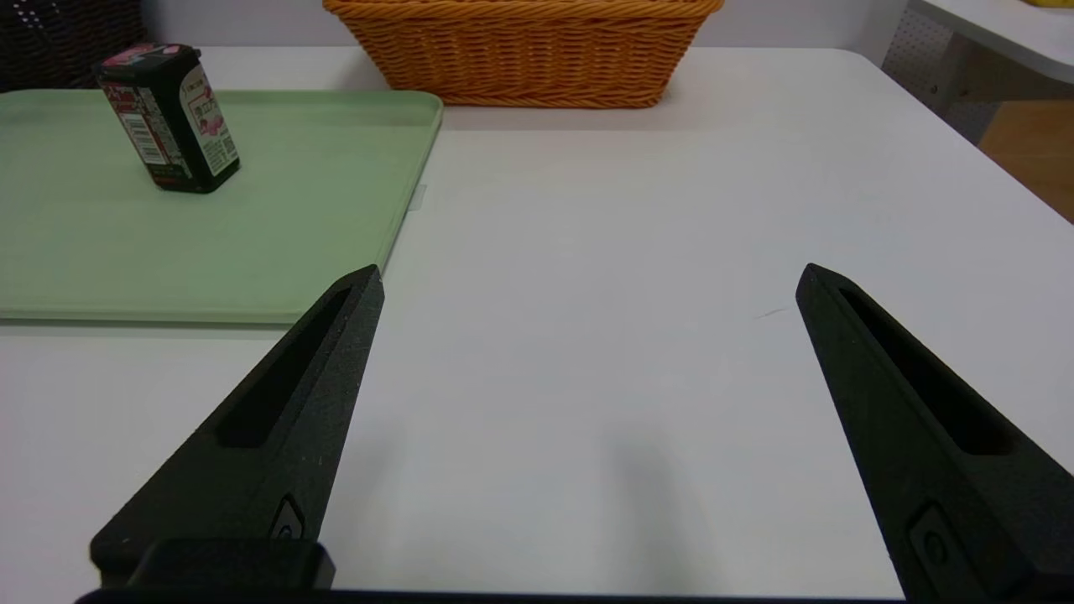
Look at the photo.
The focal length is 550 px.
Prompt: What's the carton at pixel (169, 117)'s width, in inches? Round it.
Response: 2 in

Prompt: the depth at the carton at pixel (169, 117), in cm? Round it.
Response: 32 cm

